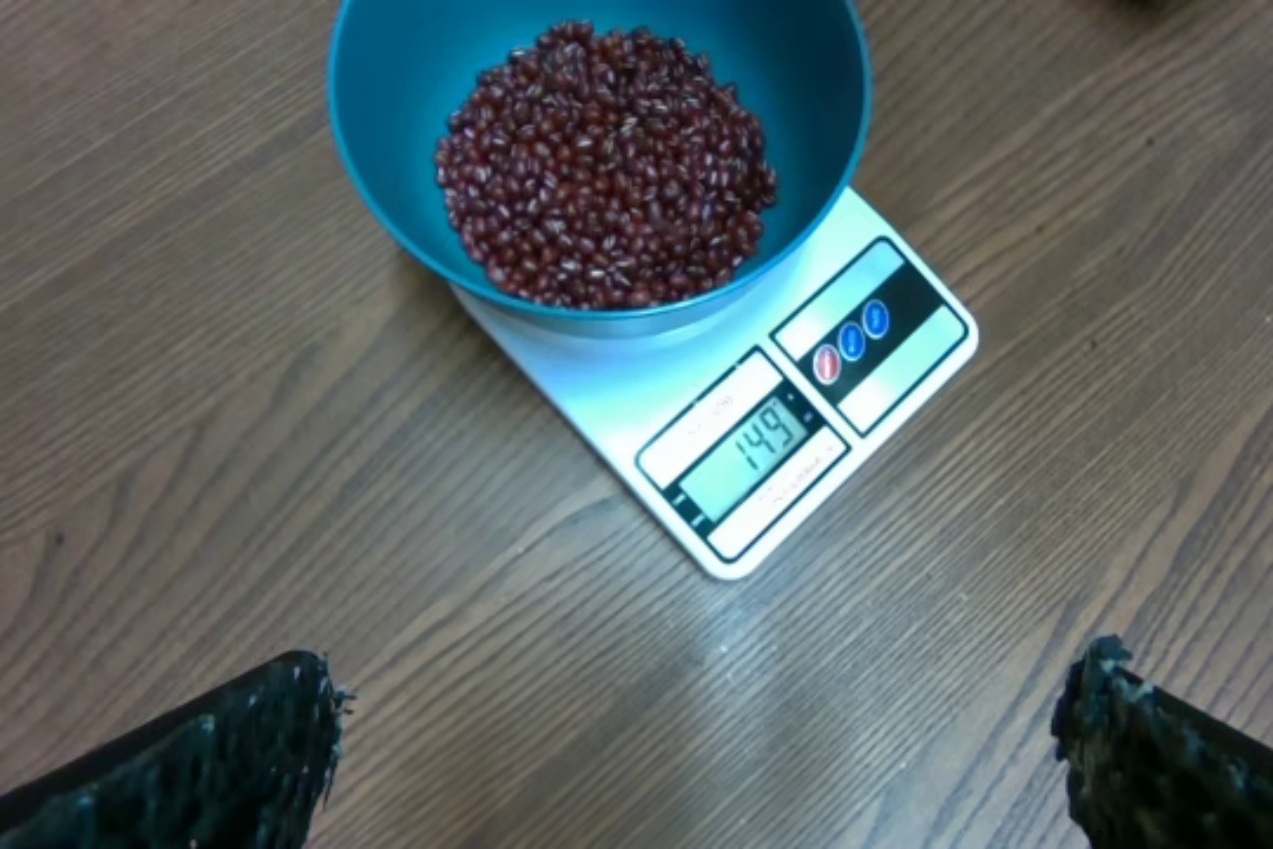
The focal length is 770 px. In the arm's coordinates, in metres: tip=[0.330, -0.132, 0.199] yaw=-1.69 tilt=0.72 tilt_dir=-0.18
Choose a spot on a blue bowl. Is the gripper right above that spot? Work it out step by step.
Blue bowl: at (390, 119)
Spot straight below the gripper: (677, 656)
Error right in the picture ≈ -0.102 m
Error up in the picture ≈ 0.172 m
Picture right, in the arm's axes = (cos(yaw), sin(yaw)) = (cos(-1.69), sin(-1.69)) = (-0.119, -0.993)
Picture up, in the arm's axes = (-sin(yaw), cos(yaw)) = (0.993, -0.119)
Move = error right * picture right + error up * picture up = -0.102 * (-0.119, -0.993) + 0.172 * (0.993, -0.119) = (0.183, 0.081) m
Goal = tip + move = (0.330, -0.132) + (0.183, 0.081) = (0.513, -0.051) m
Length of the move = sqrt(0.183^2 + 0.081^2) = 0.200 m
Lined up (within 0.02 m)? 0.200 >= 0.02, so no
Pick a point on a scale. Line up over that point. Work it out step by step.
Scale: at (925, 350)
Spot straight below the gripper: (677, 656)
Error right in the picture ≈ 0.097 m
Error up in the picture ≈ 0.120 m
Picture right, in the arm's axes = (cos(yaw), sin(yaw)) = (cos(-1.69), sin(-1.69)) = (-0.119, -0.993)
Picture up, in the arm's axes = (-sin(yaw), cos(yaw)) = (0.993, -0.119)
Move = error right * picture right + error up * picture up = 0.097 * (-0.119, -0.993) + 0.120 * (0.993, -0.119) = (0.108, -0.111) m
Goal = tip + move = (0.330, -0.132) + (0.108, -0.111) = (0.438, -0.243) m
Length of the move = sqrt(0.108^2 + (-0.111)^2) = 0.155 m
Lined up before the move (within 0.02 m)? 0.155 >= 0.02, so no
